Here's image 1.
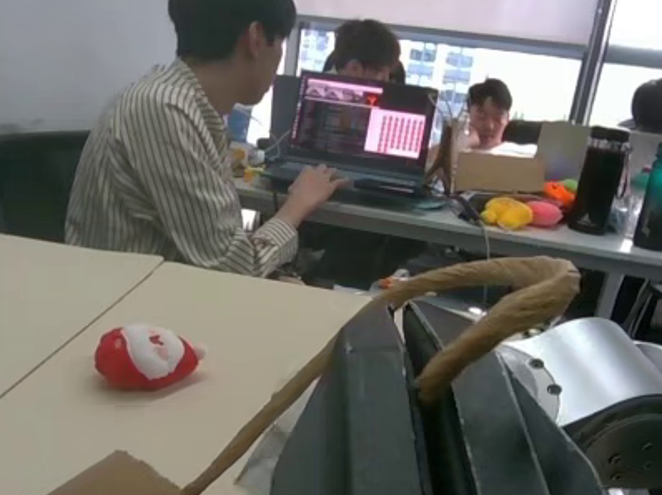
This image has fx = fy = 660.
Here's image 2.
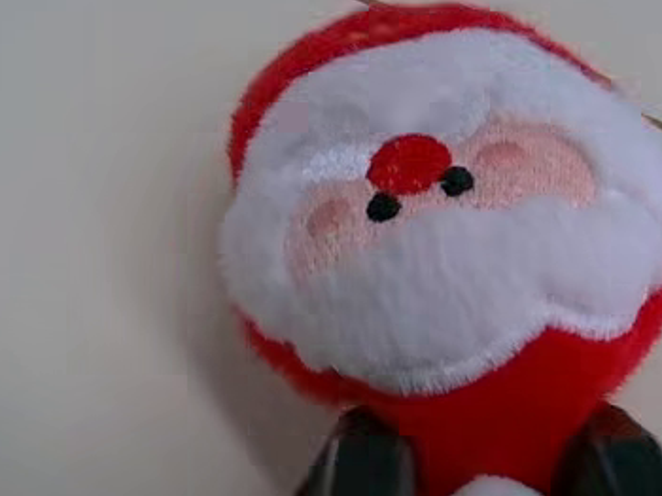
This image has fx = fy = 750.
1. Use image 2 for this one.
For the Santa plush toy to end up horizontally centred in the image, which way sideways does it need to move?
left
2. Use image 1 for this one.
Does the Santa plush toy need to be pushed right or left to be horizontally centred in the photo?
right
